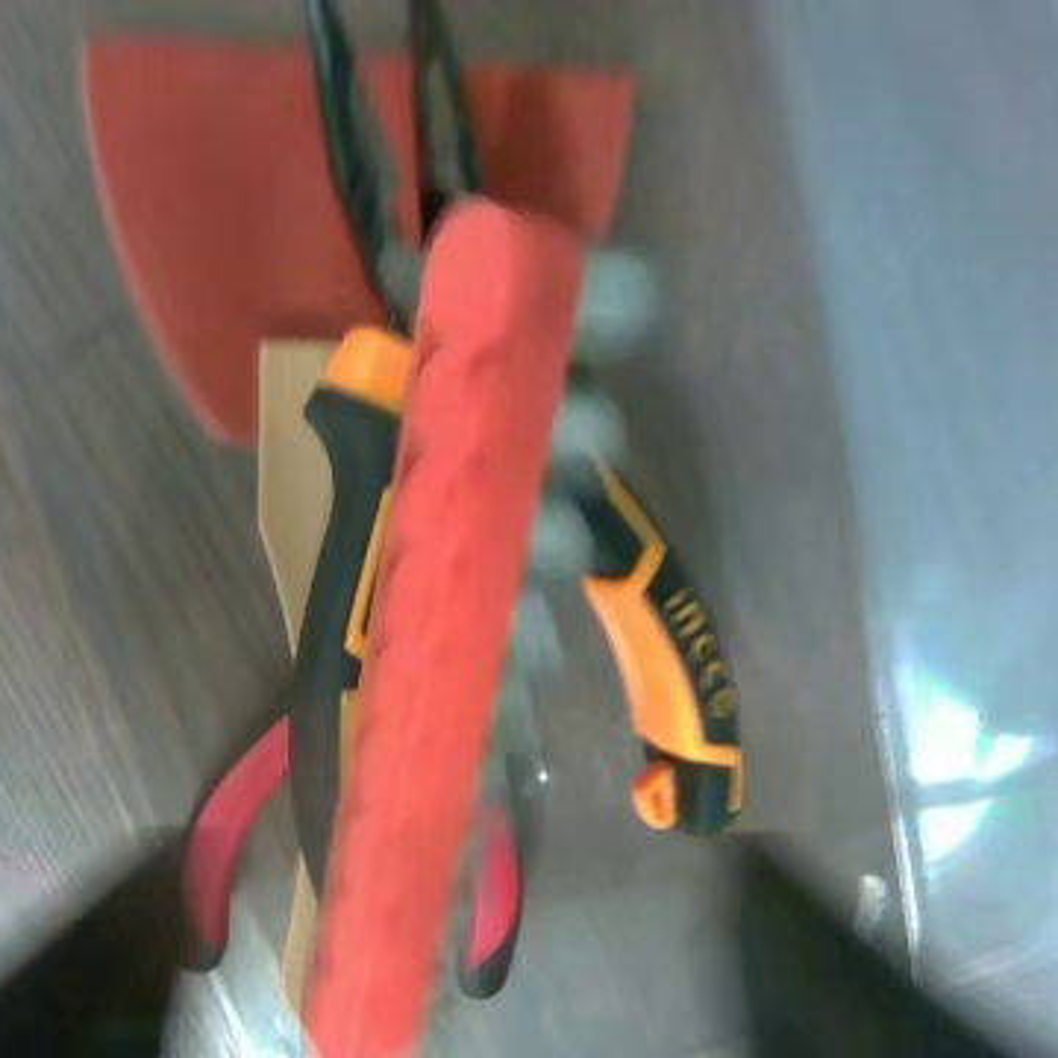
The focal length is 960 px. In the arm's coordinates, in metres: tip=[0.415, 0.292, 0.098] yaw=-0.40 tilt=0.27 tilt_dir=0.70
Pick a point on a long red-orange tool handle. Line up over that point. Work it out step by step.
Long red-orange tool handle: pixel (445, 592)
Spot straight below the gripper: (410, 703)
Error right in the picture ≈ 0.006 m
Error up in the picture ≈ 0.018 m
Picture right, in the arm's axes = (cos(yaw), sin(yaw)) = (cos(-0.40), sin(-0.40)) = (0.921, -0.389)
Picture up, in the arm's axes = (-sin(yaw), cos(yaw)) = (0.389, 0.921)
Move = error right × picture right + error up × picture up = 0.006 × (0.921, -0.389) + 0.018 × (0.389, 0.921) = (0.013, 0.014) m
New position = tip + move = (0.415, 0.292) + (0.013, 0.014) = (0.428, 0.306) m
Length of the move = √(0.013² + 0.014²) = 0.019 m
Lined up already (within 0.02 m)? 0.019 < 0.02, so yes
